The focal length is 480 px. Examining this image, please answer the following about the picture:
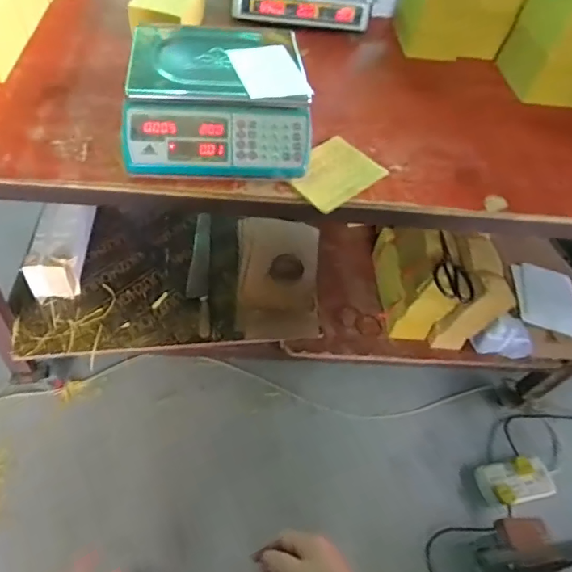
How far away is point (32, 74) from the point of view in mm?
790

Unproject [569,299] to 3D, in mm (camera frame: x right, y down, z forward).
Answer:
(645, 14, 1206)

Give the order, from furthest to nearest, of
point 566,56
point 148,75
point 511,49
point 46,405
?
point 46,405 > point 511,49 > point 566,56 > point 148,75

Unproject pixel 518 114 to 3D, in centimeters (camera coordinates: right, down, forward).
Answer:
(42.7, -32.4, 89.2)

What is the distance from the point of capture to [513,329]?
1.202 m

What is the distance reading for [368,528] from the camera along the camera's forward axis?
4.655 feet

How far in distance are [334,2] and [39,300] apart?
1015 millimetres

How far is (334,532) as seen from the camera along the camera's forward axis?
1.420 meters

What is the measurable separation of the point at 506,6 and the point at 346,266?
705 mm

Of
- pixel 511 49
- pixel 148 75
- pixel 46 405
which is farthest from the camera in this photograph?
pixel 46 405

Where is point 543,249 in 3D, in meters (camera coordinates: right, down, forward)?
(0.605, -0.102, 1.214)

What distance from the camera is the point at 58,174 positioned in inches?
27.77

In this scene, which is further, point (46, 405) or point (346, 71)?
point (46, 405)

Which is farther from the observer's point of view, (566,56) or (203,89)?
(566,56)

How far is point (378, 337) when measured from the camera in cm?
129.1

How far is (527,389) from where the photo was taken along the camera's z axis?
61.11 inches

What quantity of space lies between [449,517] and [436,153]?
3.271ft

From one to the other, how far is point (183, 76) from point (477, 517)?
1.345m

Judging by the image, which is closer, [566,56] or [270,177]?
[270,177]

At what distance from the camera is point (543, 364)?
1297 millimetres

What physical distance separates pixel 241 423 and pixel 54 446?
0.505 m

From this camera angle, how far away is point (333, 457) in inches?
57.89

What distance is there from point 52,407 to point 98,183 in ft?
2.757
